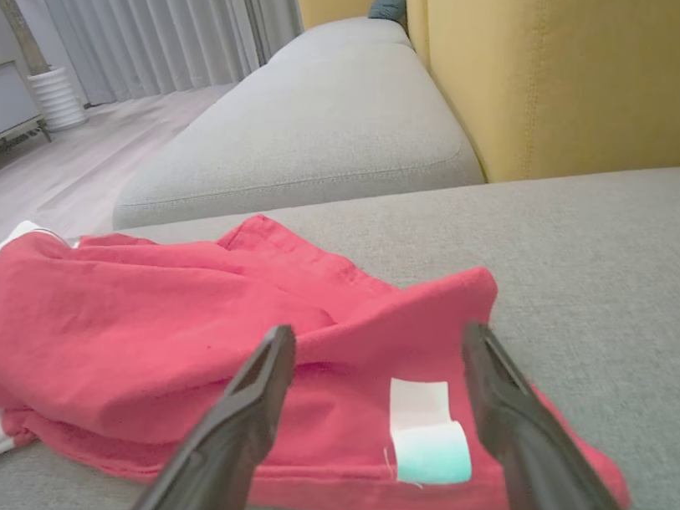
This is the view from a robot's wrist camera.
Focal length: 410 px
sensor-to-spot at column 252, row 63 distance - 354.8 cm
sensor-to-spot at column 206, row 59 distance - 362.1 cm
sensor-to-spot at column 77, row 78 distance - 378.4 cm
sensor-to-spot at column 517, row 422 distance - 7.1 cm
